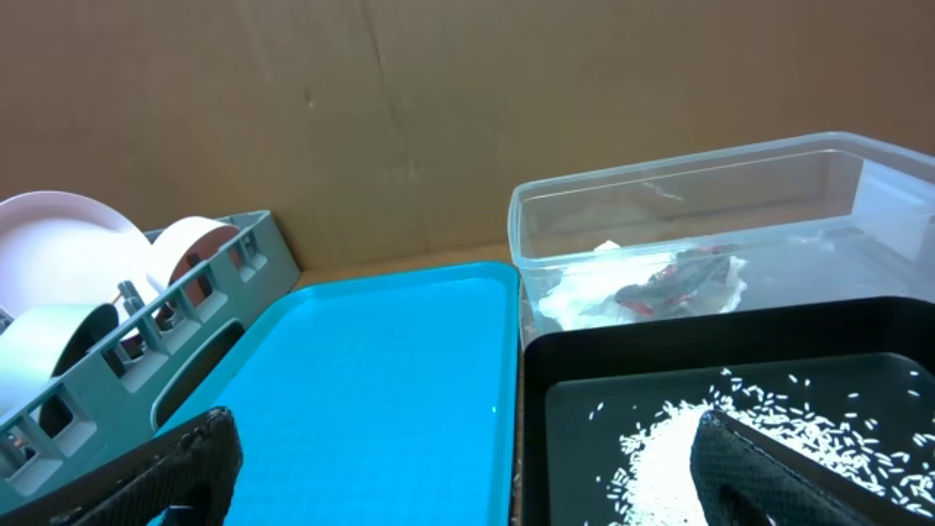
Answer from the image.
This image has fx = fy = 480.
| lateral correction for the black tray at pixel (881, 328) | right |
| tool tip to the black tray along axis | 20.1 cm |
